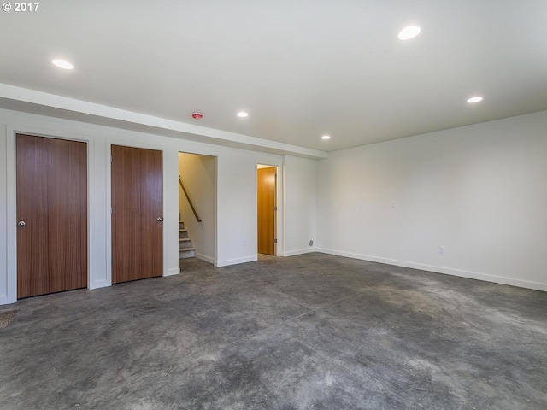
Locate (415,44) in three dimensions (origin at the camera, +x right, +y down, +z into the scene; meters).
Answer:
(1.17, -1.31, 2.15)

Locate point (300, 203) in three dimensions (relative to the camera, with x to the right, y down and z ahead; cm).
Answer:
(67, -3, 654)

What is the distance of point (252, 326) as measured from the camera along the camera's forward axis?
265 centimetres

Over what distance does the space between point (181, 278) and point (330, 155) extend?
4396 millimetres

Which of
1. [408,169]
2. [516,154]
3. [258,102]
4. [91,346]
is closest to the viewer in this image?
[91,346]

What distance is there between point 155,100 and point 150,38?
4.34ft

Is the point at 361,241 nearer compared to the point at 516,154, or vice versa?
the point at 516,154

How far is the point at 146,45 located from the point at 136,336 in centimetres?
256

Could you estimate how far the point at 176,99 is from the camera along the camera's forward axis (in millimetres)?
3266

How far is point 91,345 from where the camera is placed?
2281mm

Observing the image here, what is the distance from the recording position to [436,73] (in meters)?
2.63

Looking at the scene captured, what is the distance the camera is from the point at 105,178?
398 centimetres

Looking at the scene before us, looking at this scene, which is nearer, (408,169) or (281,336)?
(281,336)

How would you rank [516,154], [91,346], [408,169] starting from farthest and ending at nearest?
[408,169] → [516,154] → [91,346]

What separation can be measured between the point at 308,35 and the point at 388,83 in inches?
49.0

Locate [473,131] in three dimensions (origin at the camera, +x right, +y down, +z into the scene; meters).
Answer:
(3.30, -1.22, 4.35)

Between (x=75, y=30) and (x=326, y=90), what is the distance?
234 centimetres

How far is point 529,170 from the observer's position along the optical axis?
3.86m

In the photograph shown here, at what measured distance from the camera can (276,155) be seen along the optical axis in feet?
20.2

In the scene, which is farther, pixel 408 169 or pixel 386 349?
pixel 408 169

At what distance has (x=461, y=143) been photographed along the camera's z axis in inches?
176

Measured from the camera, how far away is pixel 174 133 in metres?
4.36

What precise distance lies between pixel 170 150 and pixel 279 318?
3.35 meters
